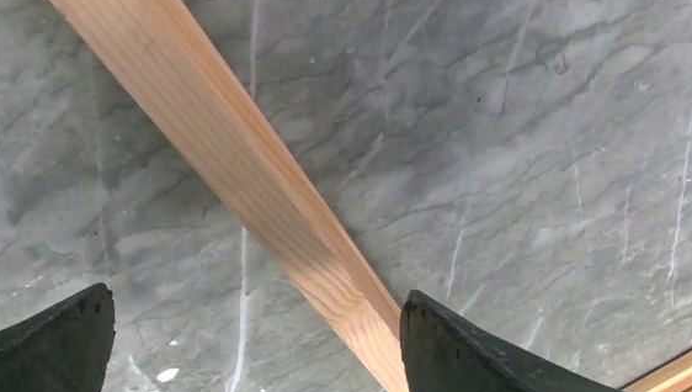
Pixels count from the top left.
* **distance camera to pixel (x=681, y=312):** 26 cm.
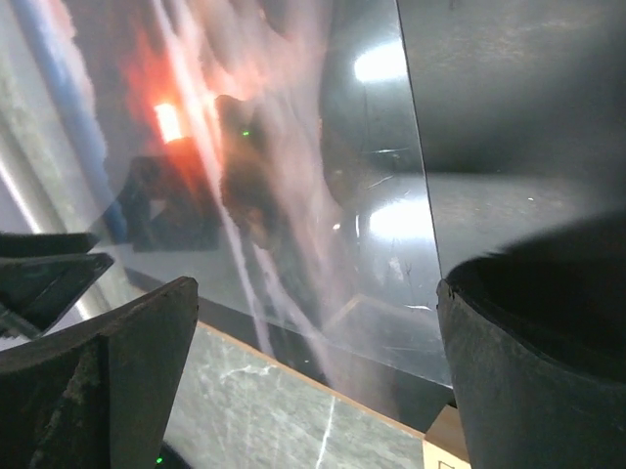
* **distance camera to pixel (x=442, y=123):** 12 cm.
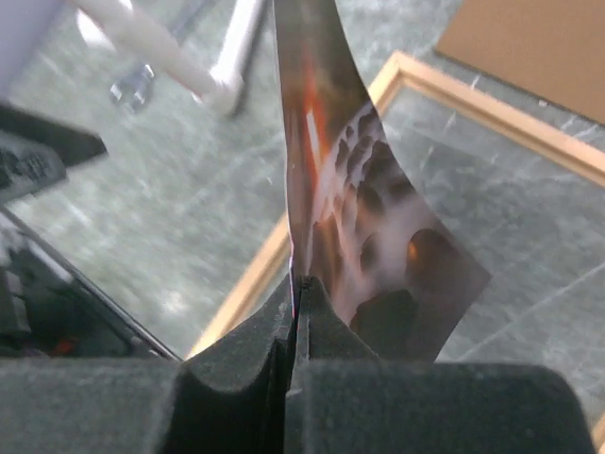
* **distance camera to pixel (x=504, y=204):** 41 cm.
